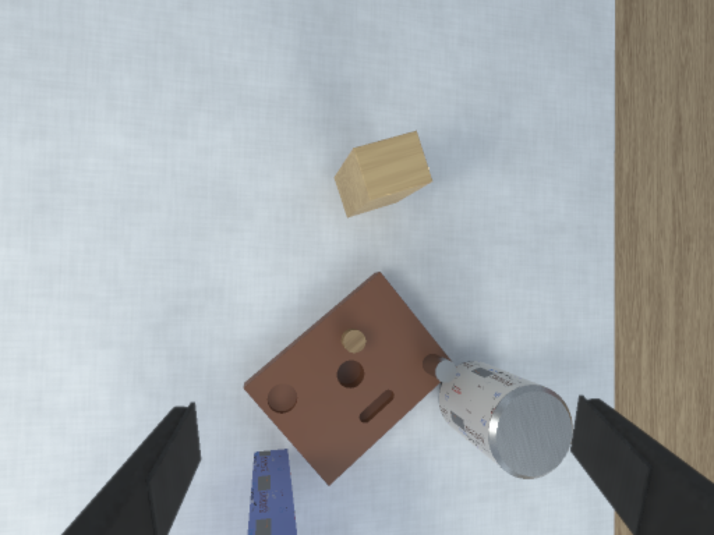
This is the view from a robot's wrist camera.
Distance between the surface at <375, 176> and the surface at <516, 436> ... 22.8 cm
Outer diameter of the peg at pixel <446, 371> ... 2.0 cm
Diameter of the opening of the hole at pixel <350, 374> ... 2.6 cm
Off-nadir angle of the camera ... 11 deg
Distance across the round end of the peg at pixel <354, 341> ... 2.1 cm
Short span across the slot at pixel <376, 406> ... 1.2 cm
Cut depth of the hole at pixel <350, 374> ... 1.8 cm
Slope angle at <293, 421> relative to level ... 0 deg
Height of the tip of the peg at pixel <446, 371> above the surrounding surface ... 3.4 cm
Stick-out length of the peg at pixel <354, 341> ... 1.2 cm
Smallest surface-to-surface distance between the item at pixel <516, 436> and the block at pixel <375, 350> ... 0.6 cm
